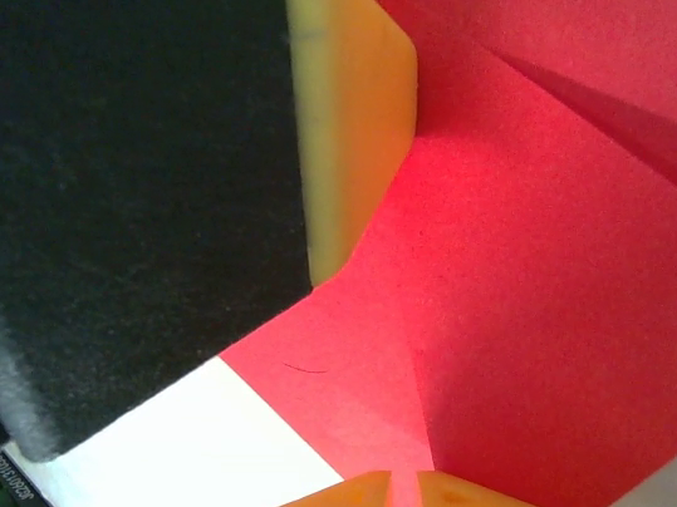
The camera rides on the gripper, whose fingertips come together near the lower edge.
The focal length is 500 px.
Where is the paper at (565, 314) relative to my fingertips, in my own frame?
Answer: 2.5 cm right, 3.8 cm up, 0.0 cm forward
